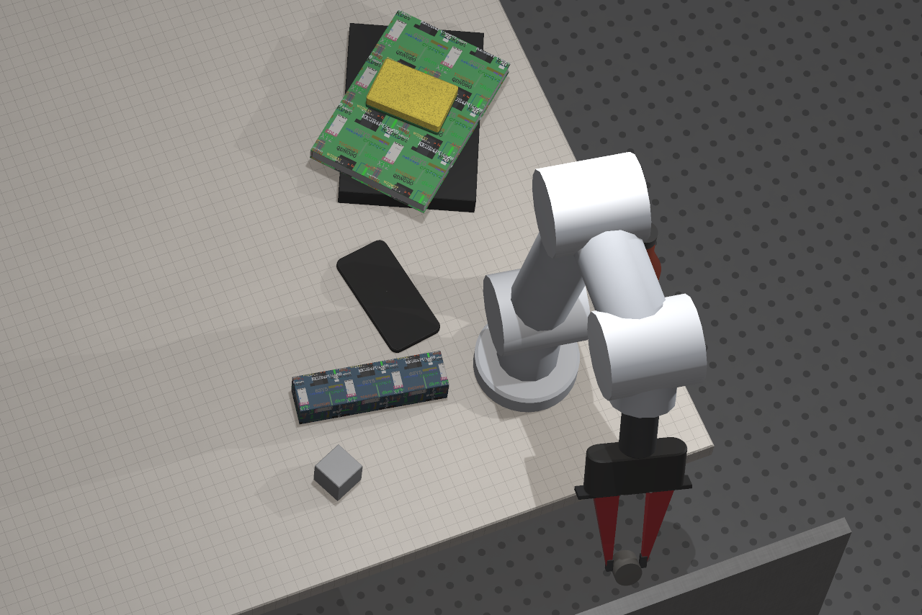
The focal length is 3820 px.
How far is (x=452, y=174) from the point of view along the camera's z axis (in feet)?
16.123

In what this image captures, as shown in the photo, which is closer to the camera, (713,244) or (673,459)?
(673,459)

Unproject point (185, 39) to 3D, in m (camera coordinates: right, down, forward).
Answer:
(-0.361, -0.352, 5.015)

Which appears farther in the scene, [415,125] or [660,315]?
[415,125]

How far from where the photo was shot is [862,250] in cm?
575.6

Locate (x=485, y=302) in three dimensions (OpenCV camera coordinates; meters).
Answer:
(0.031, -0.006, 4.713)

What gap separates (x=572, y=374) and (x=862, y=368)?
984 millimetres

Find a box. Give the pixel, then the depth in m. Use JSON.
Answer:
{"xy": [369, 387], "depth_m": 4.760}

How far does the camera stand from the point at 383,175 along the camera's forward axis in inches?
192.23

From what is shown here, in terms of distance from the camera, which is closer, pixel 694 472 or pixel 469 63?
pixel 469 63

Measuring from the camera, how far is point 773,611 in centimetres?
456.9

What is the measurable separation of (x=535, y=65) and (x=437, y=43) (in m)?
0.897

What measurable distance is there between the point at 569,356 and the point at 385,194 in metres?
0.323

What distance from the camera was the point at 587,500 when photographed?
553.4 cm

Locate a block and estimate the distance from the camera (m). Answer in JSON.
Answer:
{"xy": [338, 472], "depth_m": 4.701}

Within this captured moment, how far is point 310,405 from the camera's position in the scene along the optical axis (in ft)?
15.560

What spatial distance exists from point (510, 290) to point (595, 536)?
94.7cm

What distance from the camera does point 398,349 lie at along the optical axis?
4.822m

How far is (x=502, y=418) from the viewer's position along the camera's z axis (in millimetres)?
4797
